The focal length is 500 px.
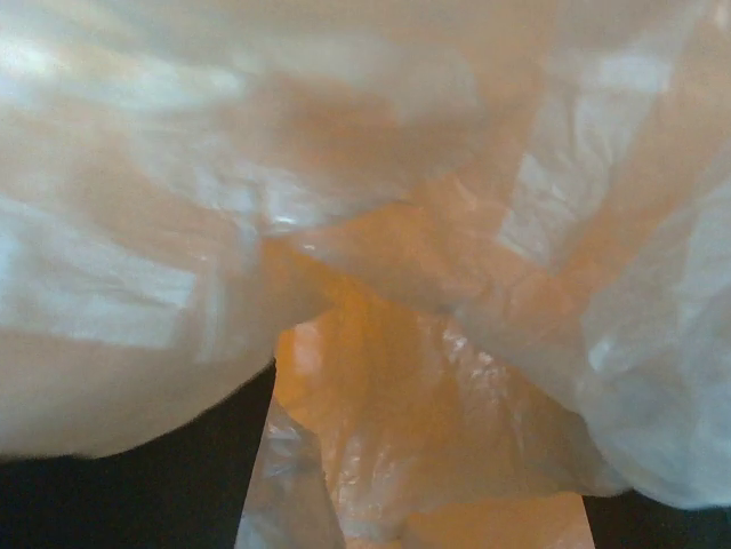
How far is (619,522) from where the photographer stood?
0.309 ft

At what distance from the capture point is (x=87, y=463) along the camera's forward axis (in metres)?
0.069

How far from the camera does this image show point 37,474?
0.199 feet

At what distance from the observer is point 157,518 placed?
0.085 metres

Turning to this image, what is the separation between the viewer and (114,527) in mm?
74

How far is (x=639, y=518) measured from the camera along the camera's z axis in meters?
0.086

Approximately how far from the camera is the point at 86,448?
7.1 cm
